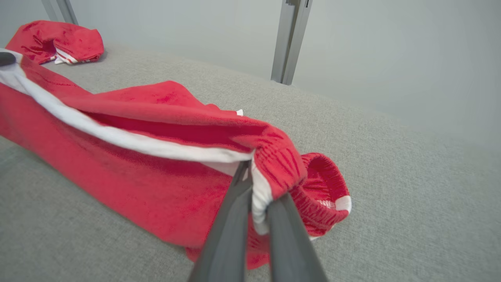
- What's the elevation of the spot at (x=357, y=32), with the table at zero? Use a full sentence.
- Measured up from the table, the spot at (x=357, y=32) is at 60 mm.
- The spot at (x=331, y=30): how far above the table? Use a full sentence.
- Relative to the table, the height of the spot at (x=331, y=30) is 52 mm.
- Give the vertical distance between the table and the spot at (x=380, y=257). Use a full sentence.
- Relative to the table, the height of the spot at (x=380, y=257) is 0 mm.
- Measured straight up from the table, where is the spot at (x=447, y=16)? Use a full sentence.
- The spot at (x=447, y=16) is 135 mm above the table.
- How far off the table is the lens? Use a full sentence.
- The lens's height over the table is 156 mm.
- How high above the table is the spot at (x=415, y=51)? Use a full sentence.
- Measured up from the table, the spot at (x=415, y=51) is at 47 mm.
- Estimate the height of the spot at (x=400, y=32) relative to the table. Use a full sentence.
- The spot at (x=400, y=32) is 81 mm above the table.
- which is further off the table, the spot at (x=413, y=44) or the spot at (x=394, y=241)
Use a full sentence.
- Of the spot at (x=413, y=44) and the spot at (x=394, y=241), the spot at (x=413, y=44) is higher.
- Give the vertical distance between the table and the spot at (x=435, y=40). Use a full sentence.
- Measured up from the table, the spot at (x=435, y=40) is at 83 mm.
